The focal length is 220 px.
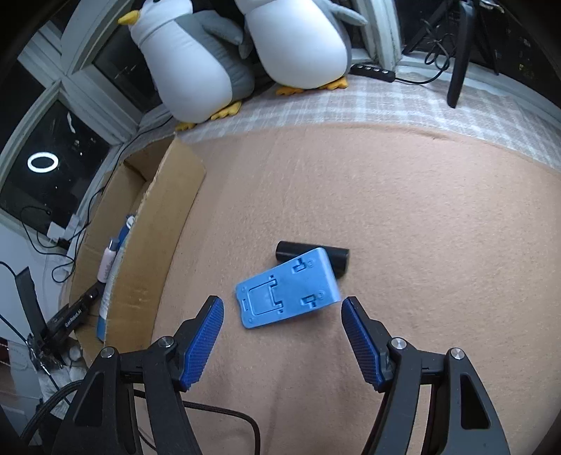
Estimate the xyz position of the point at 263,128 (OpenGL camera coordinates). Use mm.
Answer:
(-22, 145, -245)

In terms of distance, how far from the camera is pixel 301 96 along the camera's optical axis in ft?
0.826

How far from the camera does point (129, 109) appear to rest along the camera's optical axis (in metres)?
0.445

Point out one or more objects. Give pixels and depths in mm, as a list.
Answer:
- tan cloth (420, 195): 146 mm
- blue folding stand (288, 292): 142 mm
- black cylinder (338, 259): 139 mm

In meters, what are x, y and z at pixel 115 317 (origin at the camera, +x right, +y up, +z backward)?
(-0.149, -0.066, -0.143)

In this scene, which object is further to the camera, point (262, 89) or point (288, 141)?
point (262, 89)

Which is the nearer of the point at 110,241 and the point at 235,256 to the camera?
the point at 235,256

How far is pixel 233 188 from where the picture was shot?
0.725 feet

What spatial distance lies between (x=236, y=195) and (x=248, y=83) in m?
0.206

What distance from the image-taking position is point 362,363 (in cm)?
7.7

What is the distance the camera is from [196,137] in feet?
1.013

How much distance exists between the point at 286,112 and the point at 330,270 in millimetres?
222

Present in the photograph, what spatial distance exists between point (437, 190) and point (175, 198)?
0.812 ft

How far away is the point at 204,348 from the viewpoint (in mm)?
84

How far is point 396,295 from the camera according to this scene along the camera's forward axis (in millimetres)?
129

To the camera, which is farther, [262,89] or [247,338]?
[262,89]

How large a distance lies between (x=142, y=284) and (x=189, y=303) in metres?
0.051

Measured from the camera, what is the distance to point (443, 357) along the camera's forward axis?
0.204ft
